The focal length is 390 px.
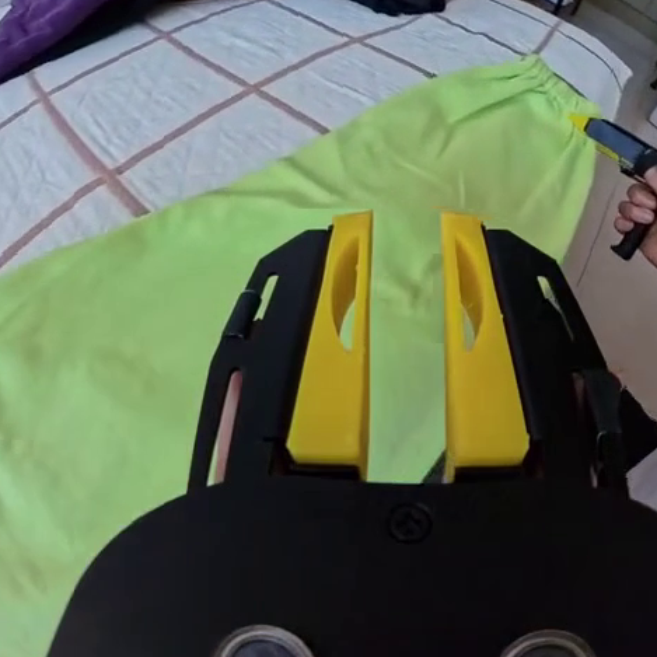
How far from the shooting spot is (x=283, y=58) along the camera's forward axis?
440mm

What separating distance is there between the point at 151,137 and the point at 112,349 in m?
0.24

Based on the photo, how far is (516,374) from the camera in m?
0.07

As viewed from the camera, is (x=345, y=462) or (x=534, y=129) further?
(x=534, y=129)

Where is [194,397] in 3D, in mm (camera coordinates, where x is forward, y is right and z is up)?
(261, -89, -48)

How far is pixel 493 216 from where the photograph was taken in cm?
34.5

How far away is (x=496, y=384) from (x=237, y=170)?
35.2cm

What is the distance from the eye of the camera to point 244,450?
7.2 centimetres

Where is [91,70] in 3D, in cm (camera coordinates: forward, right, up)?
(41.0, -34.2, 31.8)

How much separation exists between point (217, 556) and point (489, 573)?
0.04 metres

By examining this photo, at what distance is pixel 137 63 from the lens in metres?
0.42

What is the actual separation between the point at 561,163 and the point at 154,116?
1.577 ft

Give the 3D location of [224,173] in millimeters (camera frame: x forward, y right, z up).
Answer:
(359, -105, 145)

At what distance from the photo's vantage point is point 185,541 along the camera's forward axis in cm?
5.6

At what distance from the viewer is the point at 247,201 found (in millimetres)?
316

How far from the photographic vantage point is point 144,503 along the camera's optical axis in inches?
9.21

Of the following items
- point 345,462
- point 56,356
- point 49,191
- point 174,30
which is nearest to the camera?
point 345,462

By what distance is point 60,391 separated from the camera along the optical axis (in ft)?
0.83

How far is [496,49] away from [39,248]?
690 mm

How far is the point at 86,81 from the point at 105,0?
0.479 feet

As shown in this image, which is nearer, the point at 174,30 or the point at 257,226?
the point at 257,226

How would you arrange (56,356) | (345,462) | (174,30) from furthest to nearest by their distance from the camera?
(174,30) > (56,356) > (345,462)

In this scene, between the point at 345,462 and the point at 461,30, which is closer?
the point at 345,462
